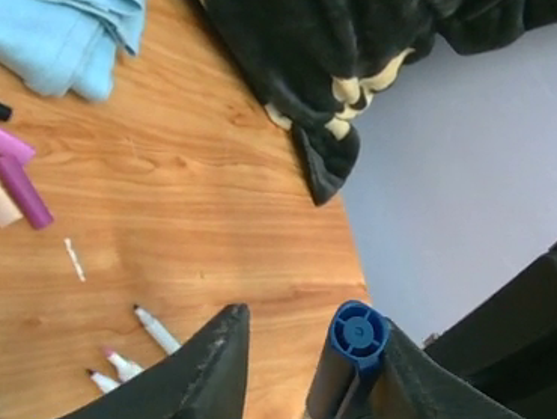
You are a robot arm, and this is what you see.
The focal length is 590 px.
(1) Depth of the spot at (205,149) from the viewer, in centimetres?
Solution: Approximately 48.5 cm.
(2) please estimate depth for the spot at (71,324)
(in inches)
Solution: I'd estimate 12.8 in.
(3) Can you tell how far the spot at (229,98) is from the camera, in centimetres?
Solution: The camera is 54.4 cm from the spot at (229,98).
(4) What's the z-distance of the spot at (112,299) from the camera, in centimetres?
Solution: About 35.4 cm.
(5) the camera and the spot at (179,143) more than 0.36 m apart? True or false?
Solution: true
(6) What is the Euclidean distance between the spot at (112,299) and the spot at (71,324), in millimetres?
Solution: My estimate is 34 mm.
